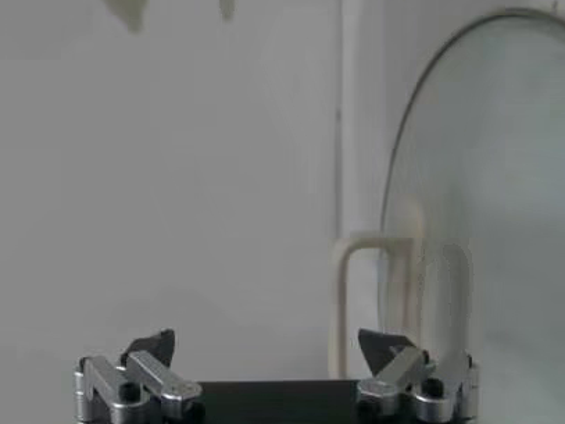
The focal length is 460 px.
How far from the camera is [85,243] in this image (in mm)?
593

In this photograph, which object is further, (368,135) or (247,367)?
(247,367)

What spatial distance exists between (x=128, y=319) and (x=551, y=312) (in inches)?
21.01

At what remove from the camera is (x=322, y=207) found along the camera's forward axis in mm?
606

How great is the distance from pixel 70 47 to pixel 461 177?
513 millimetres

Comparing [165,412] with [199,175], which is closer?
[165,412]

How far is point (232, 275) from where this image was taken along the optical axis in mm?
608

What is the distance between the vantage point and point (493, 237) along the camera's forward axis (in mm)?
236

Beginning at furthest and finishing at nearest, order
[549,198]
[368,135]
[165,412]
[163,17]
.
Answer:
[163,17] > [368,135] > [549,198] > [165,412]

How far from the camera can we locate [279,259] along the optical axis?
0.610 meters

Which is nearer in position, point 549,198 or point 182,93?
point 549,198

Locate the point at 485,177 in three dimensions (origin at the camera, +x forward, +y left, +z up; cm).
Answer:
(24.5, -10.4, 1.8)

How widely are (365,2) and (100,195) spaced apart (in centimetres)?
39.1

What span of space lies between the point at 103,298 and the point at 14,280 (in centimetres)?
12.6

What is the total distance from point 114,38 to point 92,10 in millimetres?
44

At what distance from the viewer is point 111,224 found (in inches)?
23.32

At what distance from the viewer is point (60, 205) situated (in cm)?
58.6

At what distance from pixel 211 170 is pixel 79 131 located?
180mm

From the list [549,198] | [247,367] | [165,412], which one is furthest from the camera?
[247,367]

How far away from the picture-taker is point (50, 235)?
1.931 feet

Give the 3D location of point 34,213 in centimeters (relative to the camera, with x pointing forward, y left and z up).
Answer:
(58.5, 33.4, -0.2)

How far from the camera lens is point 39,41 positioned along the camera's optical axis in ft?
1.851

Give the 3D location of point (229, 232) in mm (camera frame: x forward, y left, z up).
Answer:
(603, 71, -28)
